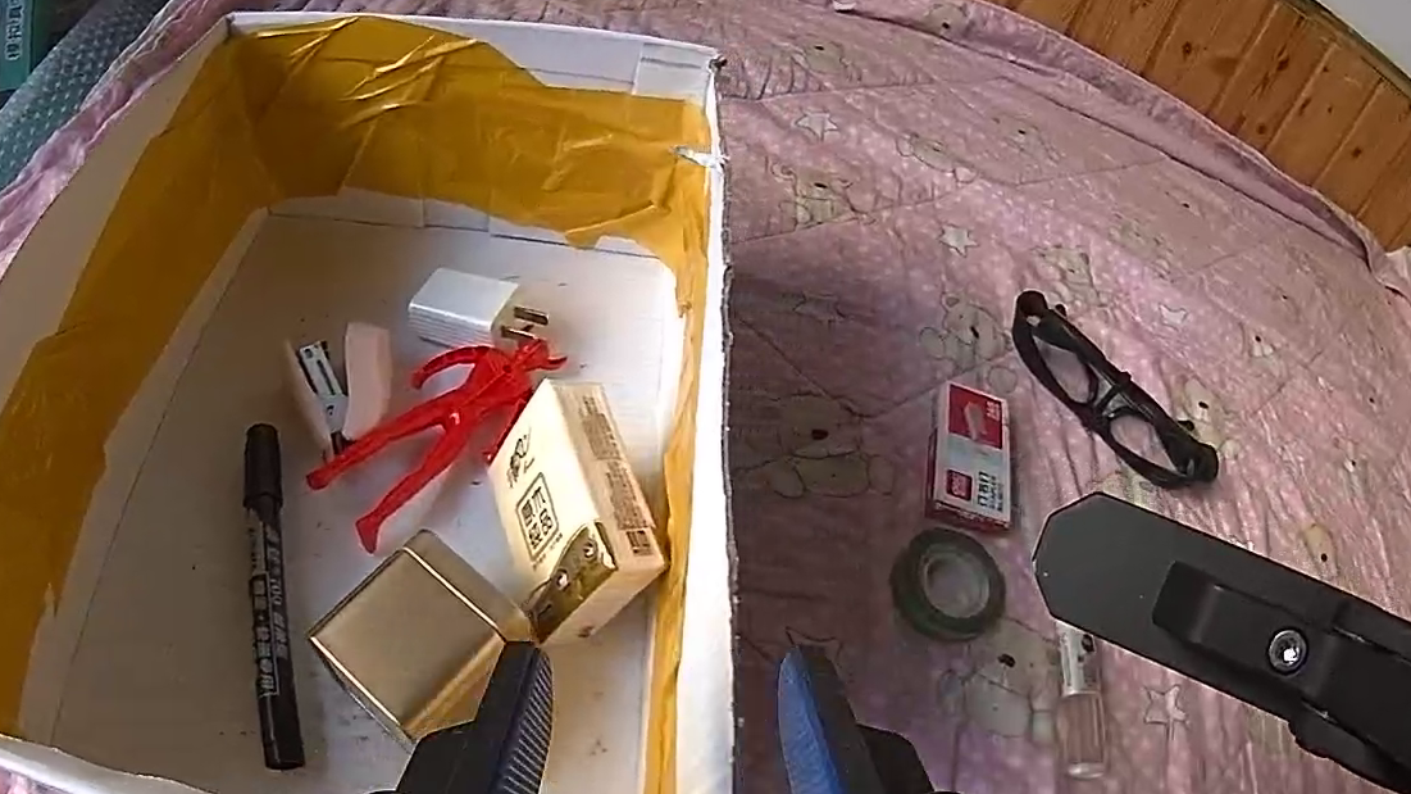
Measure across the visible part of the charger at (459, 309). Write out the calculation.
True span ≈ 6.1 cm
Edge pixels: (411, 301), (547, 326)
Span in the image = sqrt((547 - 411)^2 + (326 - 301)^2) = 138 px
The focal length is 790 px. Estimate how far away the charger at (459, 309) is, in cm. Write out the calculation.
Distance = focal length * true span / span in the image = 790 * 6.1 / 138 = 34.9 cm
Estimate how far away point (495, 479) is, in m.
0.29
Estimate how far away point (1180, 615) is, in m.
0.09
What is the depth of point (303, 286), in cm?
34.1
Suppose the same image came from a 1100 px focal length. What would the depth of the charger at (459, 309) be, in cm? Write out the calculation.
Distance = focal length * true span / span in the image = 1100 * 6.1 / 138 = 48.6 cm
